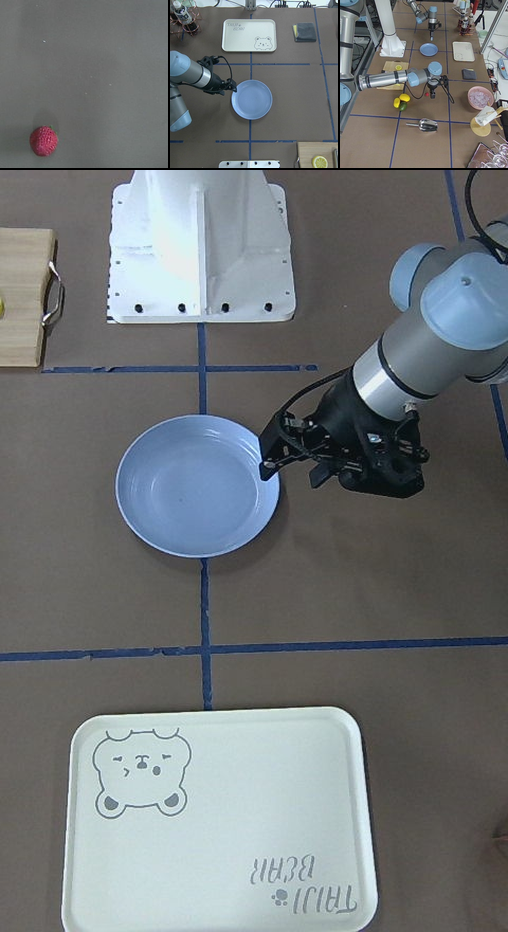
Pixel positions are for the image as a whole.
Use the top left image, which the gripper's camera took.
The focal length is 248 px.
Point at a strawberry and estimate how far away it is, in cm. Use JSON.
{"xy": [44, 140], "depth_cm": 26.8}
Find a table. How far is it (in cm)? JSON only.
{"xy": [108, 57], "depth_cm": 28.6}
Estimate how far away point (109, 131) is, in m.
0.29
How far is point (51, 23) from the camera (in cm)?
29.2
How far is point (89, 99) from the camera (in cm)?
28.8
